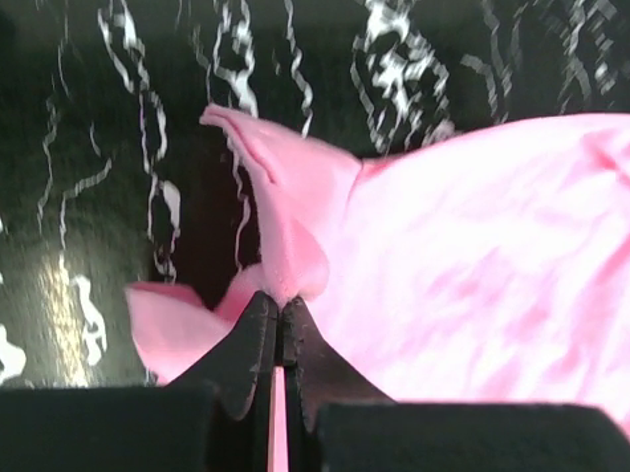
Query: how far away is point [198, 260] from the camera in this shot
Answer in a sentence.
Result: The camera is separated from point [198, 260] by 310 mm.
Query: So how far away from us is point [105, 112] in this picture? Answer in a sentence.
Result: The camera depth at point [105, 112] is 287 mm.
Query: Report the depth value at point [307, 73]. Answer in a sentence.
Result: From where the picture was taken, point [307, 73] is about 319 mm away.
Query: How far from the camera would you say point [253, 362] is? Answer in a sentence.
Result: Point [253, 362] lies at roughly 90 mm from the camera.
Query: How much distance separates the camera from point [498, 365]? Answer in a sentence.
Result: The camera depth at point [498, 365] is 366 mm.
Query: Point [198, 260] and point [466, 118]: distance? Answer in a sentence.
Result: Point [198, 260] and point [466, 118] are 201 mm apart.
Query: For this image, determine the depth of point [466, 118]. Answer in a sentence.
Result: Looking through the camera, point [466, 118] is about 354 mm away.
